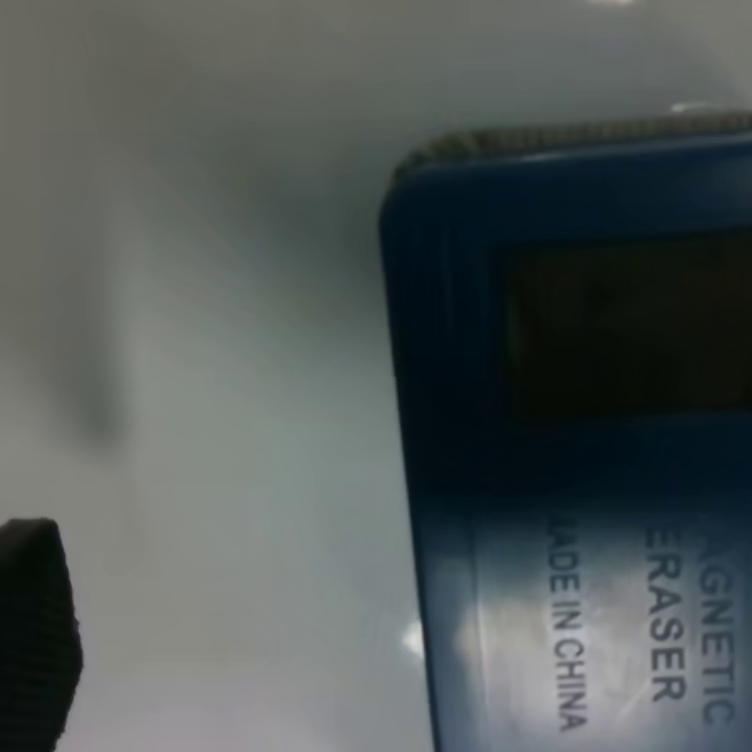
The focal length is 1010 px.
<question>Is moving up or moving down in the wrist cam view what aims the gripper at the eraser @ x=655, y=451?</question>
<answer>up</answer>
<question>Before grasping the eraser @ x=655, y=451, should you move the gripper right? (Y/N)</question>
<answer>Y</answer>
